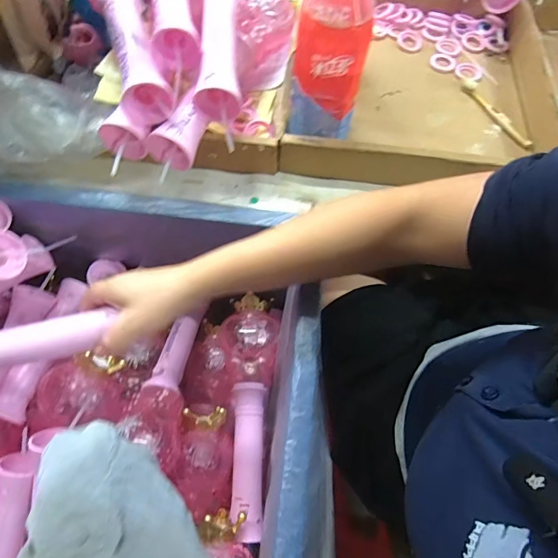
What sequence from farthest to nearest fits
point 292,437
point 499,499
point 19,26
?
point 19,26 > point 292,437 > point 499,499

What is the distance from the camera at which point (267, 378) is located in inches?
21.62

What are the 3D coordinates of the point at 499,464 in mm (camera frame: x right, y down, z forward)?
(133, 112, 242)

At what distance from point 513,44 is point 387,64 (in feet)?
0.73

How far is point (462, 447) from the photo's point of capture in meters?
0.28

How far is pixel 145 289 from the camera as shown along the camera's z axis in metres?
0.35

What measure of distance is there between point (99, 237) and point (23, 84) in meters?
0.18

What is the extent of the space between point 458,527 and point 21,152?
0.51m

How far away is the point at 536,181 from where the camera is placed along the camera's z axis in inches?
10.30

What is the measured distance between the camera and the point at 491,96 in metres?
0.57

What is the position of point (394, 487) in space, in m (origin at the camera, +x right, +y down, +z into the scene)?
(0.137, 0.248, 0.475)

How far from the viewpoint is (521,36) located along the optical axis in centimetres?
61.6

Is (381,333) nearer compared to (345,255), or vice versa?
(345,255)

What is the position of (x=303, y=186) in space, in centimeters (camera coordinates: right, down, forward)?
(3.1, -11.5, 49.9)

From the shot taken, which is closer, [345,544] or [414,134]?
[414,134]

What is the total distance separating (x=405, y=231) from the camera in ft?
1.10

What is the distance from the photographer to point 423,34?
24.81 inches

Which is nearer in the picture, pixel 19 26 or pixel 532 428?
pixel 532 428

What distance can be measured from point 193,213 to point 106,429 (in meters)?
0.23

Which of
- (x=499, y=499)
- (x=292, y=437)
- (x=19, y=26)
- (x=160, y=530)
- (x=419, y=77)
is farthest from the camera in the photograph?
(x=419, y=77)

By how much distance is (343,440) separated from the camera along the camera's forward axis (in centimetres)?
53.2

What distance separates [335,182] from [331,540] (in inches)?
18.31
